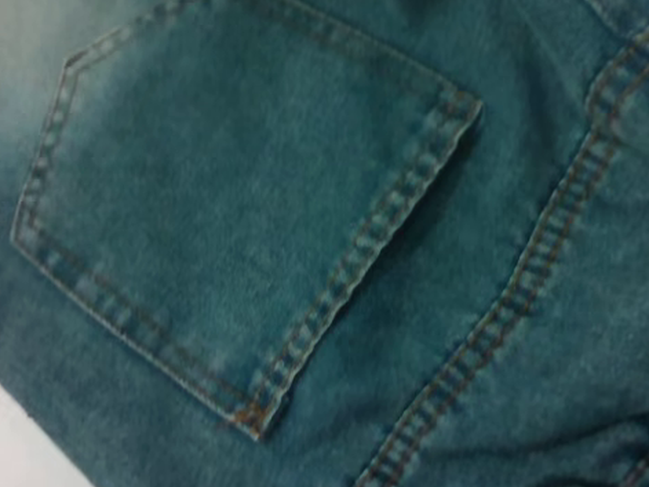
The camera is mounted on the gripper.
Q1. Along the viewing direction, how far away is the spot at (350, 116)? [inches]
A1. 10.0

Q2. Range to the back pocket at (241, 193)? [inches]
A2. 10.3

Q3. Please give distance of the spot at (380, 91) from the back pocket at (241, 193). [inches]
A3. 2.1

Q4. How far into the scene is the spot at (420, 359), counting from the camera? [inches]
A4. 9.1

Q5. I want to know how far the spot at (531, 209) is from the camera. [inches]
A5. 9.0

